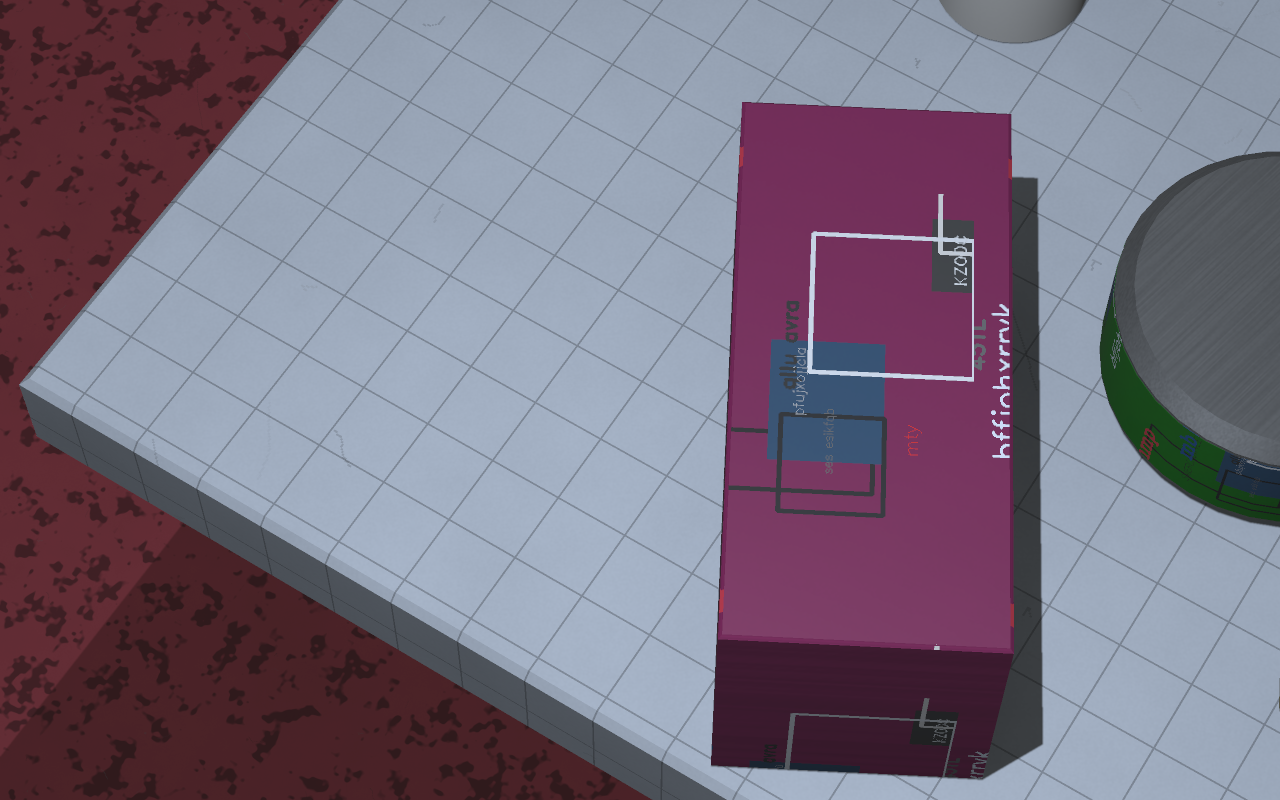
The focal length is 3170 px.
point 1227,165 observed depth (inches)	29.3
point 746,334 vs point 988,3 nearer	point 746,334
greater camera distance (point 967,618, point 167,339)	point 167,339
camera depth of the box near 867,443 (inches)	26.3
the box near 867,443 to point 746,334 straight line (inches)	1.4
